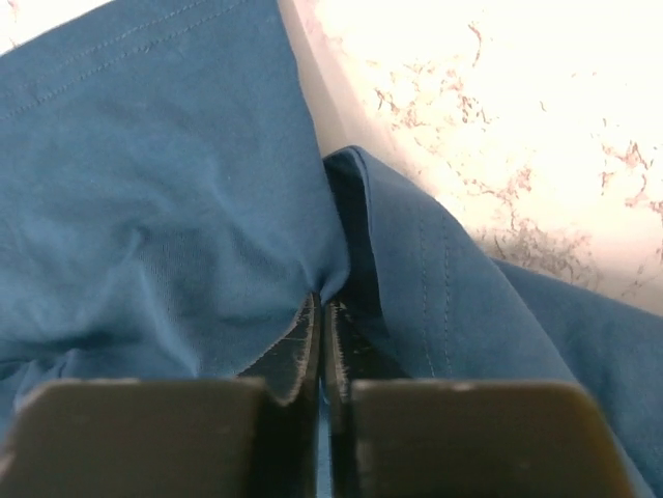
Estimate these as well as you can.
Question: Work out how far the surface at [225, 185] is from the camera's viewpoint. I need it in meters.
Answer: About 0.143 m

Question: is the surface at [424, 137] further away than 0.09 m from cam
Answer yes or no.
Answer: Yes

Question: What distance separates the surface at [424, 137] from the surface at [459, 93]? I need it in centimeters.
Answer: About 1.8 cm

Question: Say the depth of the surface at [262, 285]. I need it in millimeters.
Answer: About 149 mm

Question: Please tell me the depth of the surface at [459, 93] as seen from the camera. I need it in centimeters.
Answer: About 13.7 cm

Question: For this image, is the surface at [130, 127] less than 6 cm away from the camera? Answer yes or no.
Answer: No

